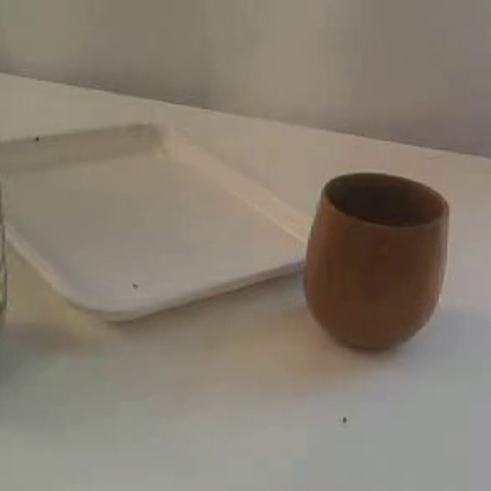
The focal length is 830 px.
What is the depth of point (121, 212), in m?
0.543
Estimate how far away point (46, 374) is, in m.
0.397
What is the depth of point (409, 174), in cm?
66.0
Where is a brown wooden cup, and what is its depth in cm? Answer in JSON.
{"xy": [377, 242], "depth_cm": 39.7}
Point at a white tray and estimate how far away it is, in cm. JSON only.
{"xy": [135, 222], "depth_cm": 53.4}
